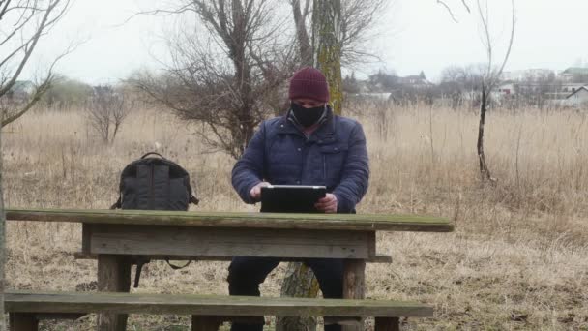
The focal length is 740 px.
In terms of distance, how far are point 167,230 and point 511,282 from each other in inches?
113

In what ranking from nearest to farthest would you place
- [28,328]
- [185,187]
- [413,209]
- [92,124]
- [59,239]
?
[28,328]
[185,187]
[59,239]
[413,209]
[92,124]

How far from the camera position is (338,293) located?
3.32 metres

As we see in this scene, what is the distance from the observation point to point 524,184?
28.2ft

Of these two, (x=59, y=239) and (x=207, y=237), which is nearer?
(x=207, y=237)

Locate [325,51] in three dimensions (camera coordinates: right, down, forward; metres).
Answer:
(0.17, -0.63, 4.11)

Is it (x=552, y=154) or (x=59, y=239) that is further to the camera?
(x=552, y=154)

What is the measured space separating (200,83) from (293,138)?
20.6 feet

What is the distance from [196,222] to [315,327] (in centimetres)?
130

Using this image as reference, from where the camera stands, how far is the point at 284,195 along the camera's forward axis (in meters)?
3.21

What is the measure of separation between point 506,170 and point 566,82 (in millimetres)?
18936

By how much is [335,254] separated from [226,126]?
6.75 m

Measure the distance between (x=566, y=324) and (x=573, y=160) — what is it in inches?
201

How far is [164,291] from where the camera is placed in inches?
190

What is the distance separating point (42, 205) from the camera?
7.44 m

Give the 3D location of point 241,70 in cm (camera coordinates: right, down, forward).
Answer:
(-67, -121, 945)

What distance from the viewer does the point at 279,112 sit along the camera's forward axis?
9.33 meters

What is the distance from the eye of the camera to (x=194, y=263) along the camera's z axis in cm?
552

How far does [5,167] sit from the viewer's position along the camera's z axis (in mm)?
11641

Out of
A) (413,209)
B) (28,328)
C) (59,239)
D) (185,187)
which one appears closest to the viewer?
(28,328)

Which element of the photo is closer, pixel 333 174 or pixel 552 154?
pixel 333 174

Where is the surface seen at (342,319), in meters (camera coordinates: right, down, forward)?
(0.18, 0.58, 2.80)

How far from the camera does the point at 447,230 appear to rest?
2.90 meters
